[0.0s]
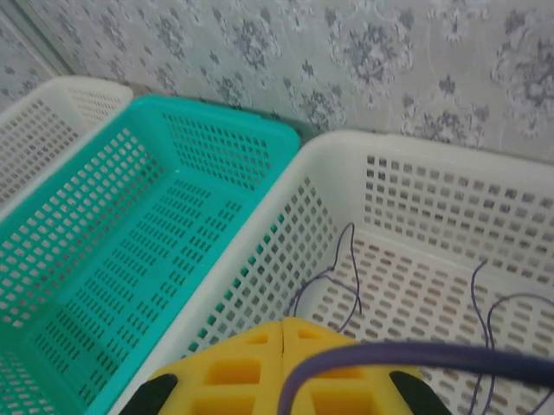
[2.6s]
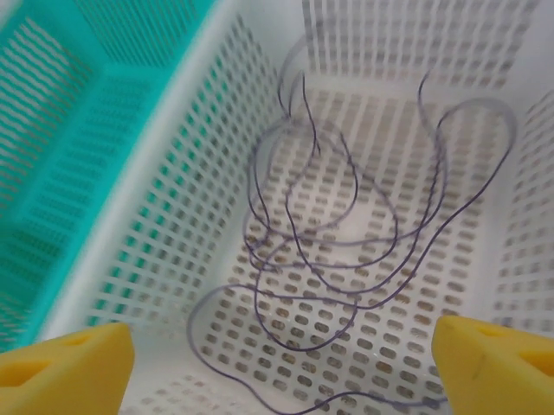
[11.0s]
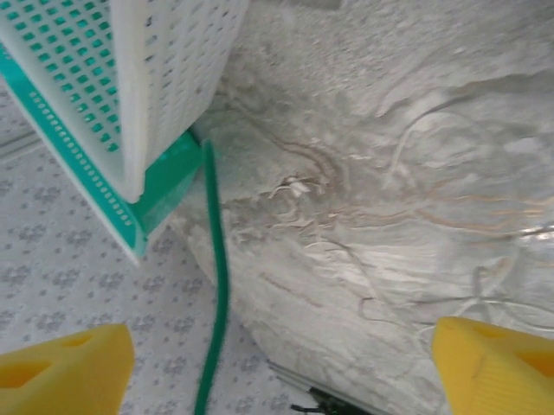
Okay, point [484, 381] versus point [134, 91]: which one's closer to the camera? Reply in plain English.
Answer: Point [484, 381] and point [134, 91] differ in depth, and the closer of them is point [484, 381].
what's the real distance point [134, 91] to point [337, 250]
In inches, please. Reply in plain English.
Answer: distance from point [134, 91] to point [337, 250] is roughly 8.2 in
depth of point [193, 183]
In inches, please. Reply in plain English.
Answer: Point [193, 183] has a depth from the camera of 18.1 in.
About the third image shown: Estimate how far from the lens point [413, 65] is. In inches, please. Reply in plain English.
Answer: The distance from the camera to point [413, 65] is 5.9 in.
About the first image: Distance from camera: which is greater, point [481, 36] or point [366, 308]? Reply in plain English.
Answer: Comparing how far point [481, 36] and point [366, 308] are from the camera, the farther is point [366, 308].
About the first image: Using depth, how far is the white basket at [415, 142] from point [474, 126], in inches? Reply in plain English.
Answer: The distance separating the white basket at [415, 142] and point [474, 126] is roughly 1.7 in.
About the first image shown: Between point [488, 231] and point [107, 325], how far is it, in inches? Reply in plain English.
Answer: The estimated distance from point [488, 231] to point [107, 325] is 14.9 in.
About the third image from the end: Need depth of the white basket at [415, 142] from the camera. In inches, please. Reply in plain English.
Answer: The range from the camera to the white basket at [415, 142] is 10.4 in.
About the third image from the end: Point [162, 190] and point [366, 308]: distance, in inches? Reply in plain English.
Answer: The actual distance between point [162, 190] and point [366, 308] is close to 12.3 in.
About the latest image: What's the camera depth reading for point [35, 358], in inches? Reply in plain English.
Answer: Seen from the camera, point [35, 358] lies at a depth of 2.8 in.
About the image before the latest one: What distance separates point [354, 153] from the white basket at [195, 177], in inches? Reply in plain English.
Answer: A string stretched from point [354, 153] to the white basket at [195, 177] would measure 5.3 in.
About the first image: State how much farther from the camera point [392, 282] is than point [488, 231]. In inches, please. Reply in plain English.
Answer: Behind point [488, 231], at a greater camera distance, sits point [392, 282], by 1.6 in.
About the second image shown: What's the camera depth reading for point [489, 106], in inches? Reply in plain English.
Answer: From the lens, point [489, 106] is about 10.6 in away.
